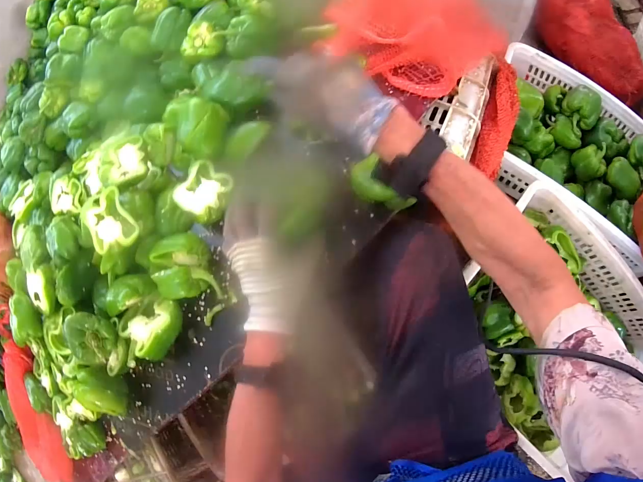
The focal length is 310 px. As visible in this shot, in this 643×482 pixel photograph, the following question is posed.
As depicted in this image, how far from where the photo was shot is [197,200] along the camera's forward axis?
16.27 inches

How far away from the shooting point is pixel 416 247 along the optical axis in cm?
33.8

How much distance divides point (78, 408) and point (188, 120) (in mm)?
554

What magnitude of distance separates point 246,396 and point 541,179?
0.55 m

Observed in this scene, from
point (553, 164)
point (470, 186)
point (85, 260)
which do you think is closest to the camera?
point (470, 186)

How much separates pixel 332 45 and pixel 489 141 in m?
0.29

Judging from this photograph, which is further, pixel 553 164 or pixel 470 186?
pixel 553 164

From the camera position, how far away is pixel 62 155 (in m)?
0.56

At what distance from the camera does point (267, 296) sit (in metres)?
0.36

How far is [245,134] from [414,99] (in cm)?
27.3

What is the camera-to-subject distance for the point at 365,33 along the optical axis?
1.325 feet

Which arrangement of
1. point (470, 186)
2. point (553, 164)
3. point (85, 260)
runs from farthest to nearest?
point (553, 164), point (85, 260), point (470, 186)

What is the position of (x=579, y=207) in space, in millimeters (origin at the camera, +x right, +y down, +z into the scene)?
(453, -58, 405)

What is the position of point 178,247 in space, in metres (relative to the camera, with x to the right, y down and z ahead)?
(-0.185, 0.009, 0.376)

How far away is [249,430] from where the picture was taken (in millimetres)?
272

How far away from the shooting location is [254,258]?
350 millimetres

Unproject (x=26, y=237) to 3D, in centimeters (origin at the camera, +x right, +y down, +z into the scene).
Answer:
(-56.4, -0.6, 40.0)

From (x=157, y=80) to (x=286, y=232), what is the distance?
1.560 feet

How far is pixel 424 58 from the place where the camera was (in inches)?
17.79

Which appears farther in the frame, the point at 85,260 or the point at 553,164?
the point at 553,164

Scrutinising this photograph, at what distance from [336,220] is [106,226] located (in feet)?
1.05

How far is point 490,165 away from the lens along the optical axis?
452 millimetres
